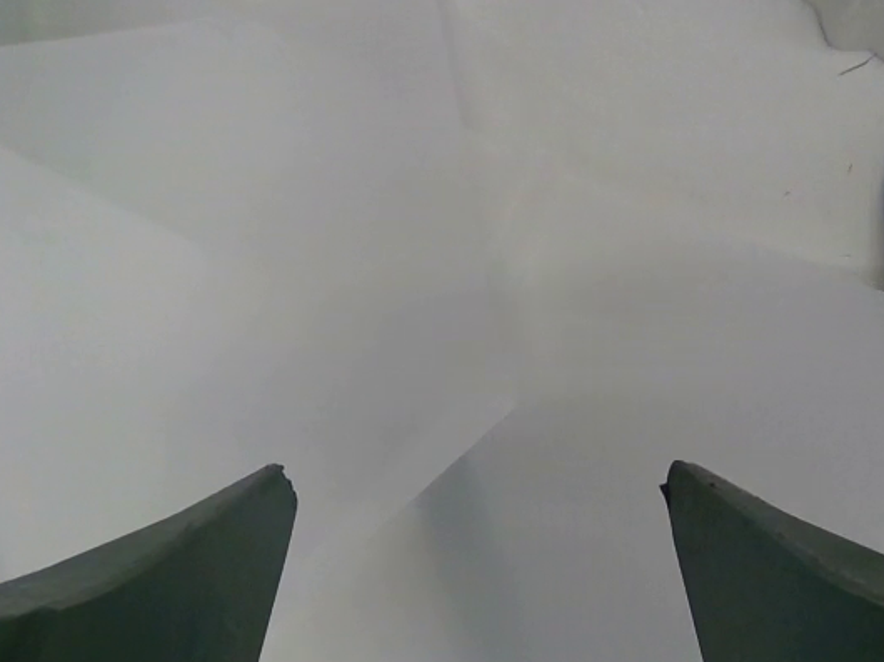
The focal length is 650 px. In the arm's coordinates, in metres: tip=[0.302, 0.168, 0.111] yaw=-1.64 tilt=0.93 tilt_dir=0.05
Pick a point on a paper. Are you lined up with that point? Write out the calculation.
Paper: pixel (619, 494)
Spot straight below the gripper: (524, 456)
Gap right in the picture ≈ 0.036 m
Gap up in the picture ≈ -0.015 m
Picture right, in the arm's axes = (cos(yaw), sin(yaw)) = (cos(-1.64), sin(-1.64)) = (-0.069, -0.998)
Picture up, in the arm's axes = (-sin(yaw), cos(yaw)) = (0.998, -0.069)
Move = gap right · picture right + gap up · picture up = 0.036 · (-0.069, -0.998) + (-0.015) · (0.998, -0.069) = (-0.017, -0.035) m
Goal = tip + move = (0.302, 0.168) + (-0.017, -0.035) = (0.285, 0.133) m
Length of the move = √((-0.017)² + (-0.035)²) = 0.039 m
Lined up (within 0.02 m)? 0.039 ≥ 0.02, so no
